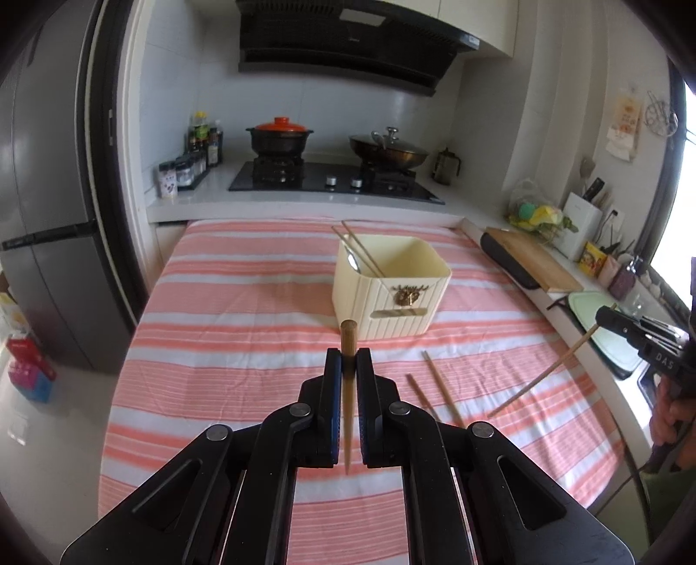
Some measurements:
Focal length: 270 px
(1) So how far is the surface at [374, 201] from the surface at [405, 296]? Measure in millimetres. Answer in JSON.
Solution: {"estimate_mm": 507}
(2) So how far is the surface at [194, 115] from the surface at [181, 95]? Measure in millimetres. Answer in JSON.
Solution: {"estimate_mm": 174}
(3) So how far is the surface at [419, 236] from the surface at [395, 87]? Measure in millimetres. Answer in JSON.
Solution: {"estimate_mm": 829}
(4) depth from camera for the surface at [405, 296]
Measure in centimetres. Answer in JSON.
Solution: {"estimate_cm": 37.9}
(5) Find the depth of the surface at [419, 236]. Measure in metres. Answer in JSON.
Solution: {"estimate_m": 0.769}
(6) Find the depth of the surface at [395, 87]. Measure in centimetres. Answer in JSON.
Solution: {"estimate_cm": 100.1}
